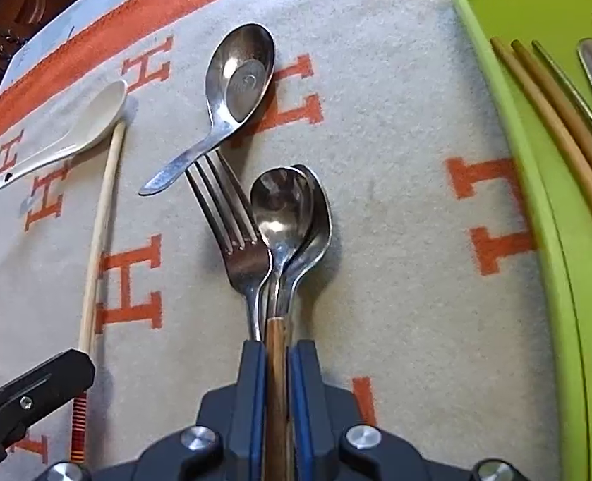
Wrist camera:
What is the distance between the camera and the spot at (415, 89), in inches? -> Roughly 6.4 in
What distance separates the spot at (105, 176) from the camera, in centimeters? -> Roughly 22.6 cm
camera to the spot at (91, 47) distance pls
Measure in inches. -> Roughly 12.3 in
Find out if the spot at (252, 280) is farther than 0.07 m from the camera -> Yes
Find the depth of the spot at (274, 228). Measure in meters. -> Roughly 0.150 m
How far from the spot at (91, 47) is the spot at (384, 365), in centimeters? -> Roughly 33.9 cm
